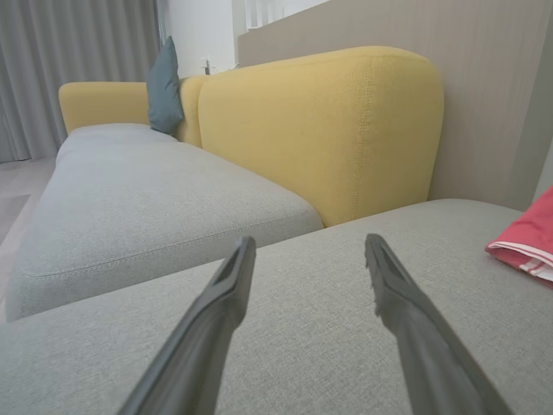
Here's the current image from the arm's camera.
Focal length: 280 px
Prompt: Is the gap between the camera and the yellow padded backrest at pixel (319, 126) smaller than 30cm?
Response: No.

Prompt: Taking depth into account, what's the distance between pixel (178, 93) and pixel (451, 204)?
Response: I'd say 154.4cm.

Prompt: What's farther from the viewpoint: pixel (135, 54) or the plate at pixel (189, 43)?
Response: I can't see the plate here.

